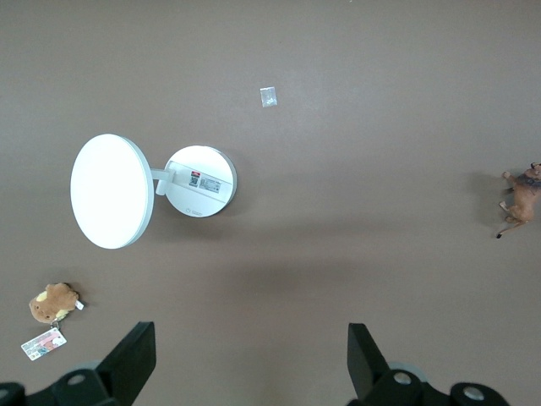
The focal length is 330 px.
the spot at (x=528, y=16) depth estimate = 0.494 m
the brown plush at (x=53, y=303) depth estimate = 0.589 m
the spot at (x=314, y=233) depth estimate = 0.568 m
